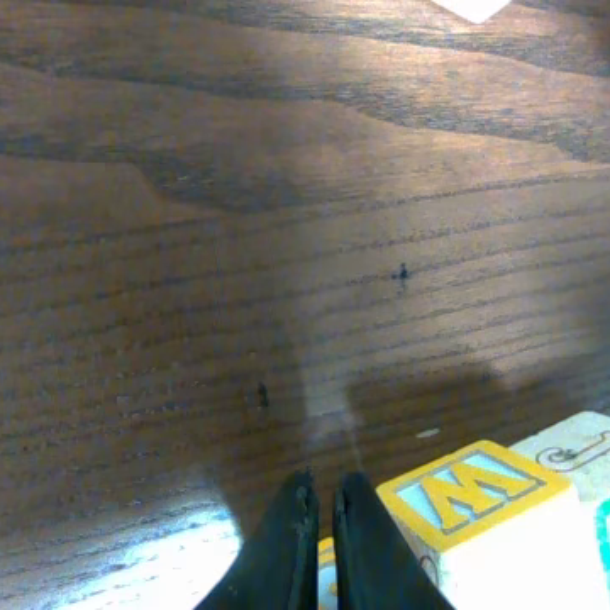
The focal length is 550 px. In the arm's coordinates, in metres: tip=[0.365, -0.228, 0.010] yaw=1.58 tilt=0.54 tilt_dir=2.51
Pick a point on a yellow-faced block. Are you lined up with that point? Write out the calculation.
Yellow-faced block: pixel (485, 510)
Where the gripper would land: (292, 469)
Gap right in the picture ≈ 0.029 m
Gap up in the picture ≈ -0.002 m
Picture right, in the arm's axes = (cos(yaw), sin(yaw)) = (cos(1.58), sin(1.58)) = (-0.009, 1.000)
Picture up, in the arm's axes = (-sin(yaw), cos(yaw)) = (-1.000, -0.009)
Move = gap right × picture right + gap up × picture up = 0.029 × (-0.009, 1.000) + (-0.002) × (-1.000, -0.009) = (0.002, 0.029) m
New position = tip + move = (0.365, -0.228) + (0.002, 0.029) = (0.367, -0.199) m
Distance to move = √(0.002² + 0.029²) = 0.029 m
Lined up (within 0.02 m)? 0.029 ≥ 0.02, so no
